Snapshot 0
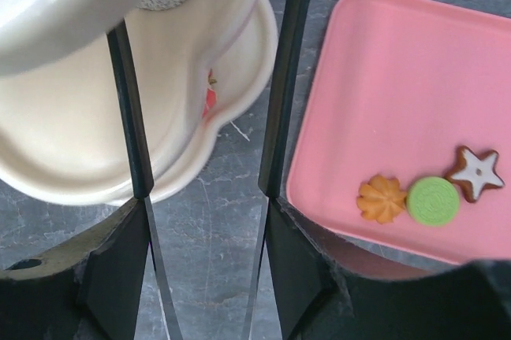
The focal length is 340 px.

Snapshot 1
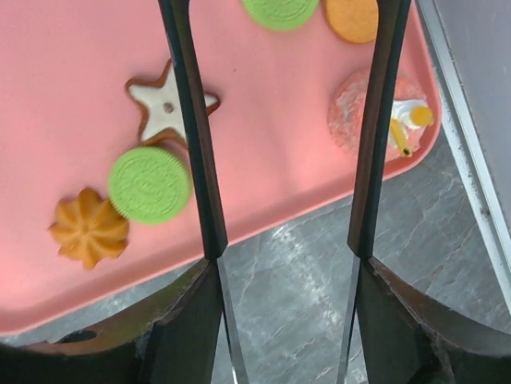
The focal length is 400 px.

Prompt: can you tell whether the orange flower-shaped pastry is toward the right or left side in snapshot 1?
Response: left

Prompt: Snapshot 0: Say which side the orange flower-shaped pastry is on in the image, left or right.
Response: right

